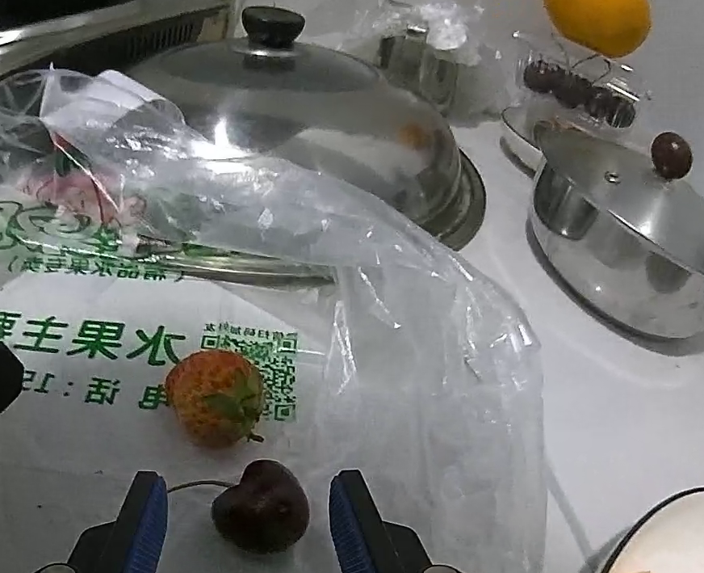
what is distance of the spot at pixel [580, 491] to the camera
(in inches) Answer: 7.1 in
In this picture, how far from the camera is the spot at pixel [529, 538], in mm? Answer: 114 mm
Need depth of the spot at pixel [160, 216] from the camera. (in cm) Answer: 21.1 cm
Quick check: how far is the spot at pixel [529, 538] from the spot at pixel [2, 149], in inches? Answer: 11.2 in
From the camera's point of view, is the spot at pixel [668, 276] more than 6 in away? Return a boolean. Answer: True
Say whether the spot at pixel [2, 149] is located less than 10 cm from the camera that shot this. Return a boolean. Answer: False
